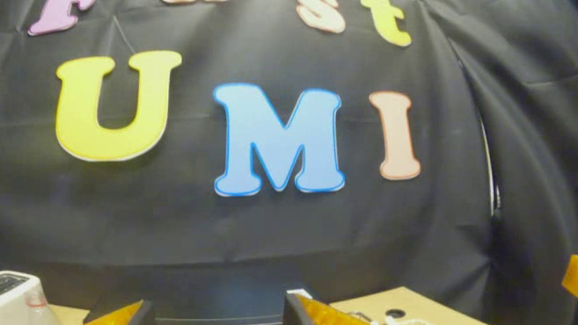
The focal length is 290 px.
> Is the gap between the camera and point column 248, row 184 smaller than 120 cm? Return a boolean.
true
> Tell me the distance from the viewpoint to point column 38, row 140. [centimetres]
51.9 cm
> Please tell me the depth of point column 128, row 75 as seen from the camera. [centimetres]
65.6 cm
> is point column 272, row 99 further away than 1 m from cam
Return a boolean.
false
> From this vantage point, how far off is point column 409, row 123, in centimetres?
95.3 cm
